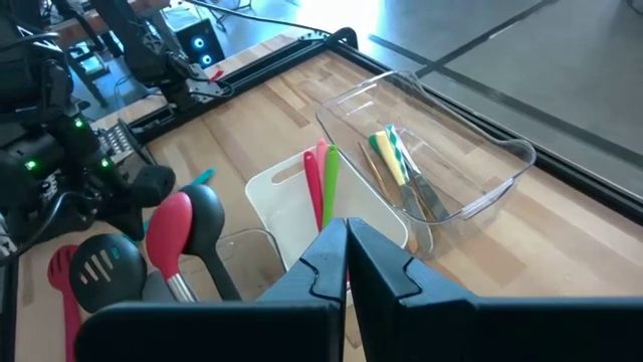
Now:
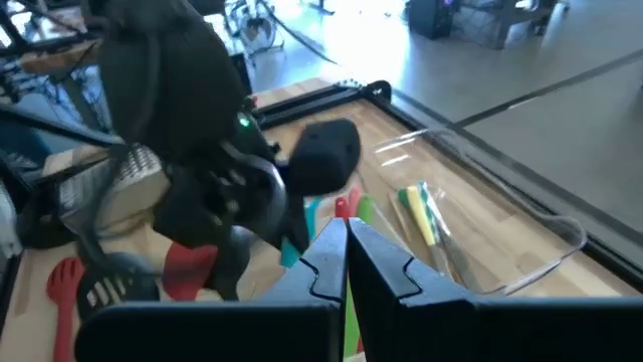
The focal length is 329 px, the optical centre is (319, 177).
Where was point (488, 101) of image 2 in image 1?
[468, 33]
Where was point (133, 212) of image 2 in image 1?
hidden
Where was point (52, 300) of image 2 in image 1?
[55, 288]
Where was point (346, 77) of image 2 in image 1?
[309, 30]
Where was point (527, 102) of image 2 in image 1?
[507, 28]
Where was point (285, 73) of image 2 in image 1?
[257, 34]
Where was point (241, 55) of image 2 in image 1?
[208, 22]
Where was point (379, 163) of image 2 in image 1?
[345, 112]
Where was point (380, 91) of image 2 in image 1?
[345, 39]
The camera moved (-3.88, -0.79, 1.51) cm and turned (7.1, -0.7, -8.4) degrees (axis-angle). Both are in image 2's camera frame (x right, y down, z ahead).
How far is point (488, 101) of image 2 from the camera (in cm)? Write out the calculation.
Same point in image 1: (468, 33)
Lens distortion: small
With the camera's turn undone = (468, 33) rotated by (-7.1, 0.7, 8.4) degrees = (483, 101)
Parallax in x = 483 - 488 = -5 px, too small to triangulate
Estimated depth ≈ 242.1 cm
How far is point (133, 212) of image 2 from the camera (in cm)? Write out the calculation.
Same point in image 1: hidden, so can't triangulate
Estimated depth ≈ 56.3 cm
